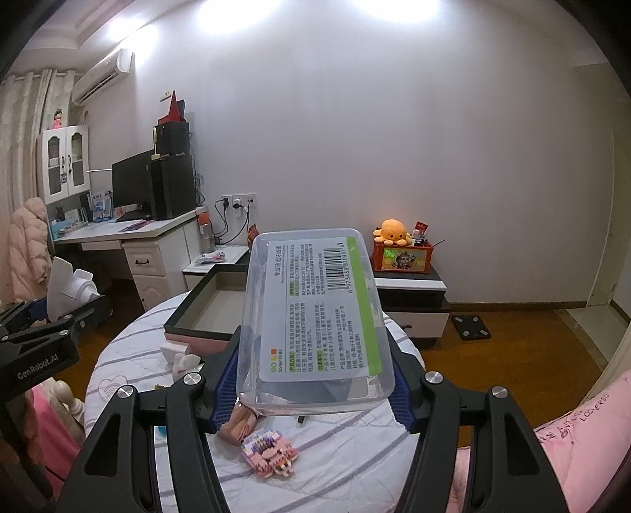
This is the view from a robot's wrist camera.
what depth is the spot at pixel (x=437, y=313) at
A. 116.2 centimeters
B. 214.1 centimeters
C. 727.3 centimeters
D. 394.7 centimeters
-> A
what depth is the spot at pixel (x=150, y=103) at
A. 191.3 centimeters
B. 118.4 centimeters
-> B
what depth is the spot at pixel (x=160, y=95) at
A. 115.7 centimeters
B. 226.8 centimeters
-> A
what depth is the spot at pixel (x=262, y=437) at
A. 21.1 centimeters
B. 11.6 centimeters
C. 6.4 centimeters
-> A
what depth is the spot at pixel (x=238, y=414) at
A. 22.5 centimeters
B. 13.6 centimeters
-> A
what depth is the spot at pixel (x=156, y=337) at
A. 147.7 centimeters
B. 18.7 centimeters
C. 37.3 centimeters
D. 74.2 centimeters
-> C
